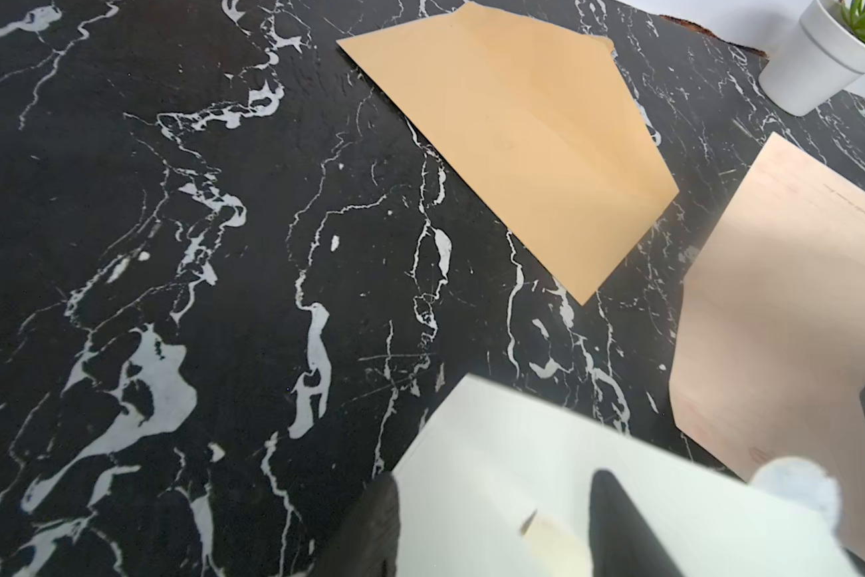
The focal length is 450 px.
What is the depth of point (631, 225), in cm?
29.9
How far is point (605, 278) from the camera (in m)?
0.266
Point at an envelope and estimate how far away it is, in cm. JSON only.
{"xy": [508, 88], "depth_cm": 32.7}
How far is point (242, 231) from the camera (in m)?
0.200
